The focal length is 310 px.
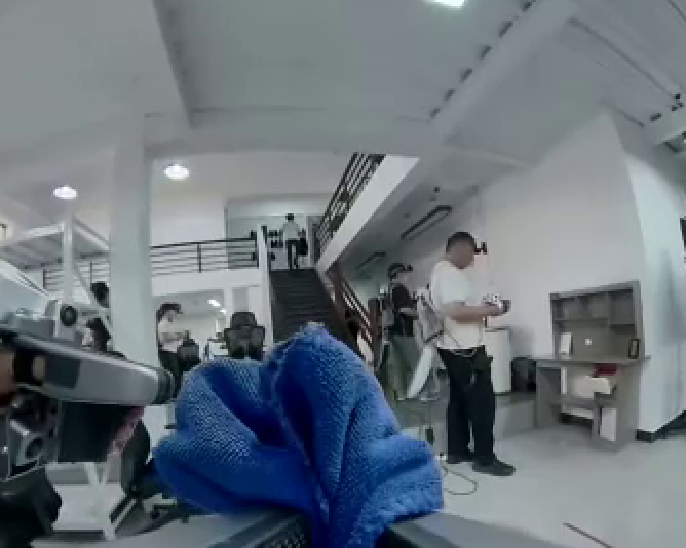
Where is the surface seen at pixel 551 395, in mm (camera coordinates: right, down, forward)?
(2141, 1134, 2661)

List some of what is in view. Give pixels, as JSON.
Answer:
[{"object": "cloth", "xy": [300, 432]}]

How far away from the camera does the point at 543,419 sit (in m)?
2.59

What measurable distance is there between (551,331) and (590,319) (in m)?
0.54

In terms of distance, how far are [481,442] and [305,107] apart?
2.99m

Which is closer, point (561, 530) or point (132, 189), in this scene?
point (561, 530)

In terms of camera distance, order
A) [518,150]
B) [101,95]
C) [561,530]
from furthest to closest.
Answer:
[518,150] → [101,95] → [561,530]

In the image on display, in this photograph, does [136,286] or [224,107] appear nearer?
[136,286]

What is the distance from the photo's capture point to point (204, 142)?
2352mm

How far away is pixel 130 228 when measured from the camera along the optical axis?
200.9 centimetres

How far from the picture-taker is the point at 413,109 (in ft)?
8.72

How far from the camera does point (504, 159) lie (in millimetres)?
3032

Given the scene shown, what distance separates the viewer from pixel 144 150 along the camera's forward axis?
2.21 metres

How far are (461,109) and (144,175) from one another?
250.1cm

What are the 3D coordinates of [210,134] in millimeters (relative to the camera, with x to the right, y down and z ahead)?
(-1004, -1115, 2310)

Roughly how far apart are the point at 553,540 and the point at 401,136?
10.050ft

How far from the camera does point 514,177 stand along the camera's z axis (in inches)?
138.77

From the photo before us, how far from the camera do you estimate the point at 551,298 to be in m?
2.85
